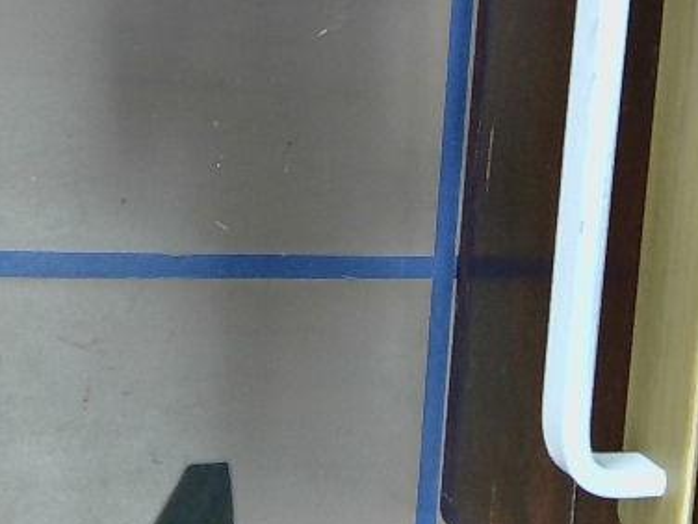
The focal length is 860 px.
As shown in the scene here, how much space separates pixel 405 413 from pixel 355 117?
0.131 meters

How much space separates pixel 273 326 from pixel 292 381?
2.6 centimetres

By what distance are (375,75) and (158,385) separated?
154 mm

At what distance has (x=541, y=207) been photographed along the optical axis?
0.981 feet

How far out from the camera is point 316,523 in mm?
381

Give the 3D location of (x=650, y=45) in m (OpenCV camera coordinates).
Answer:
(0.082, -0.059, 0.226)

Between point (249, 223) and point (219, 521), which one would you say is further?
point (249, 223)

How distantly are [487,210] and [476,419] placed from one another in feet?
0.280

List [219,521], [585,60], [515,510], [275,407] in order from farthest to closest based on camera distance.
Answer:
[275,407] > [515,510] > [585,60] > [219,521]

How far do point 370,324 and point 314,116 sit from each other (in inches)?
3.61

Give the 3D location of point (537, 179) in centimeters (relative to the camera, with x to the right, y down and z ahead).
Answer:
(6.7, -2.9, 30.2)

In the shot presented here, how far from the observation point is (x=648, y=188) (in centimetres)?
22.6

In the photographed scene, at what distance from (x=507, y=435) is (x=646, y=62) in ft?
0.509

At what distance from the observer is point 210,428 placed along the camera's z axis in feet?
1.192

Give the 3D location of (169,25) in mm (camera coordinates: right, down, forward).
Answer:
(-69, -91, 332)

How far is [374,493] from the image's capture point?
1.264ft

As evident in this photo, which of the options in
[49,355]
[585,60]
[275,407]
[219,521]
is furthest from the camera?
[275,407]

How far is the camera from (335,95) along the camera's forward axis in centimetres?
35.1

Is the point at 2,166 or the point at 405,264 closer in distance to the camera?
the point at 2,166

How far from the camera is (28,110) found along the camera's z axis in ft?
1.073

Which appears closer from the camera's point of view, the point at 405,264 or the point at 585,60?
the point at 585,60

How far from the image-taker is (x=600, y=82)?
200mm

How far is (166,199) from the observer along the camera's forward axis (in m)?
0.344
